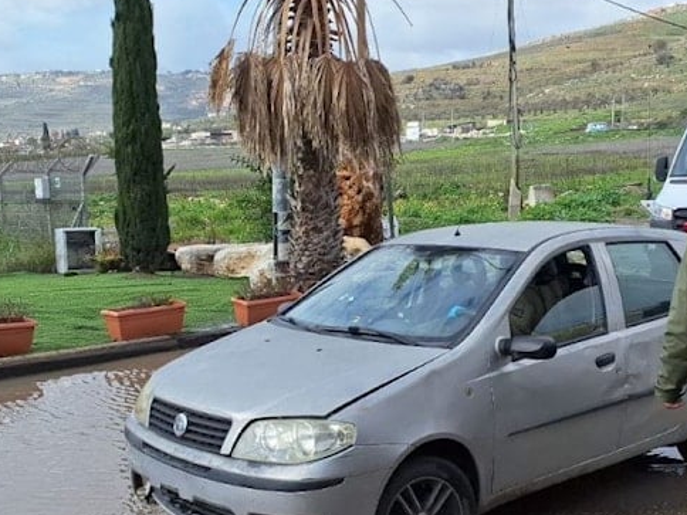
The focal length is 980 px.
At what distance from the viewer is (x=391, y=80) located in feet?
34.9

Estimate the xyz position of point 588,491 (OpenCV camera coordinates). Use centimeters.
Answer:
(138, 131, 544)

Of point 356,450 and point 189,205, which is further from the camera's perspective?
point 189,205

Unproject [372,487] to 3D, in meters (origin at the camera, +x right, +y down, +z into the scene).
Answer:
(0.12, 0.94, 3.96)

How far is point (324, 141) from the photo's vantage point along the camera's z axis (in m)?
10.2

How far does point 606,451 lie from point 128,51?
50.3 feet

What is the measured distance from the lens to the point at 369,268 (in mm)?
5575

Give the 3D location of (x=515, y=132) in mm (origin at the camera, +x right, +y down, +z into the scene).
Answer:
(4370, -3141, 25204)

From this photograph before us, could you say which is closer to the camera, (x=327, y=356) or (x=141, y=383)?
(x=327, y=356)

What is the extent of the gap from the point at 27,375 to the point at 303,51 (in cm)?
425

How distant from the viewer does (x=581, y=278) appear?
5.14 m

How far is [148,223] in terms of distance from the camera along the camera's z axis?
59.1ft

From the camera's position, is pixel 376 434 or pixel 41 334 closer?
pixel 376 434

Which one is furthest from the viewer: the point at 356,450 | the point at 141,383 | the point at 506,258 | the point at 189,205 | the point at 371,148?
the point at 189,205

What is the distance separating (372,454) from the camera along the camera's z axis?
3.97 metres

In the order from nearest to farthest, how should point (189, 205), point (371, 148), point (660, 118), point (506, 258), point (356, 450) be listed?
point (356, 450) < point (506, 258) < point (371, 148) < point (189, 205) < point (660, 118)

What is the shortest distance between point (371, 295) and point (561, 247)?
103 cm

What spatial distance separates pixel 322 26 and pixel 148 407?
6.62 meters

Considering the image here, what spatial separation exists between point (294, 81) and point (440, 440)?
6446 millimetres

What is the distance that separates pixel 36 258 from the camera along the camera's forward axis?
1872 centimetres

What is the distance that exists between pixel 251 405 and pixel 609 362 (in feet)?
6.36

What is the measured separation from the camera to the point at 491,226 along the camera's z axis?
5631mm

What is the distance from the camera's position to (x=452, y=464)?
4.28m
